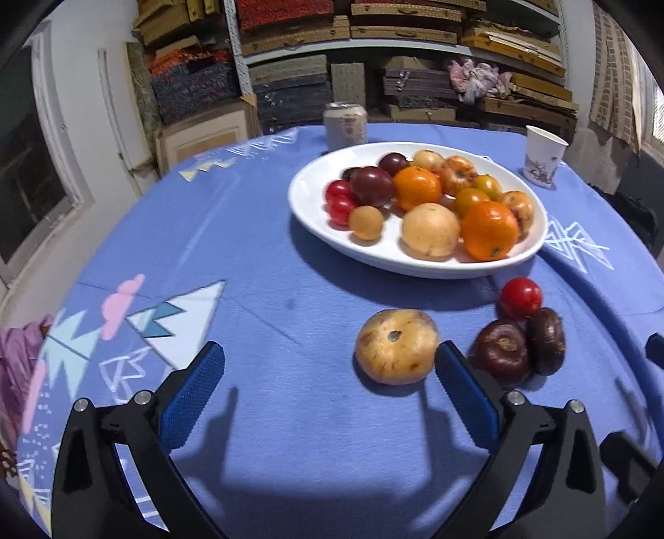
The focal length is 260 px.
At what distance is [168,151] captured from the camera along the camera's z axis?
1115 mm

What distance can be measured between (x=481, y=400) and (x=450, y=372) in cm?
2.5

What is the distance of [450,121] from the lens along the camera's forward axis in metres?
1.05

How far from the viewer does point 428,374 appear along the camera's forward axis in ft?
0.38

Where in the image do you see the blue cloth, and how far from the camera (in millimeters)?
[257, 257], 221 millimeters

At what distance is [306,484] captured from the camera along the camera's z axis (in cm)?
9.4

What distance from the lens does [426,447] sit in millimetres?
100

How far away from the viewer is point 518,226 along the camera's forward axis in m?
0.16

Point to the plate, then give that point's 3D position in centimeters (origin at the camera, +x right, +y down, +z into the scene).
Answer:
(316, 232), at (-0.8, -2.8, 17.5)

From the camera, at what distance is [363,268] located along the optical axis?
0.637 feet

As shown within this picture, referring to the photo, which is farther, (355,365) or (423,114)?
(423,114)

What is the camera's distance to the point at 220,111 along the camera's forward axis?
1028mm

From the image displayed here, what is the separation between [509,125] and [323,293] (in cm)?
145.1

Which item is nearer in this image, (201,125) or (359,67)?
(359,67)

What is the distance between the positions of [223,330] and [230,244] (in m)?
0.10

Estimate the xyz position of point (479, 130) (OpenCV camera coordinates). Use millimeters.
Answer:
(357, -336, 454)

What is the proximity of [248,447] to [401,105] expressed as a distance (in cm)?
137.6

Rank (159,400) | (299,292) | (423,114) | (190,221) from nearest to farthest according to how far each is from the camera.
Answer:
(159,400) < (299,292) < (190,221) < (423,114)

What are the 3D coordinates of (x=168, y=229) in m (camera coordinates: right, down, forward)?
(-0.211, -0.059, 0.287)
